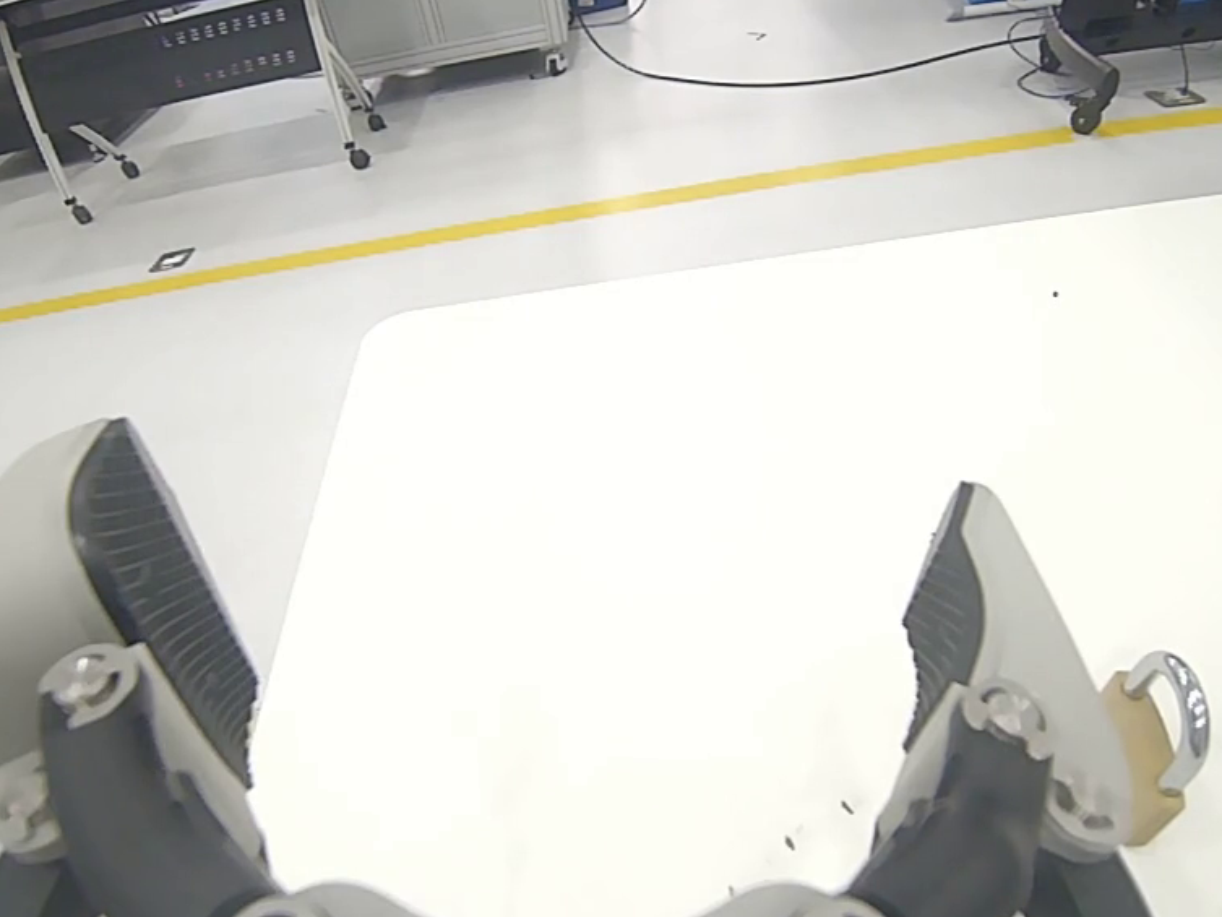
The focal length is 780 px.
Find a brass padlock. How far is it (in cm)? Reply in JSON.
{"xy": [1159, 763], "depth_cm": 23.3}
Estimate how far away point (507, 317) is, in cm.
50.0
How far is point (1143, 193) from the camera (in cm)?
175.2
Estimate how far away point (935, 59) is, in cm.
256.8
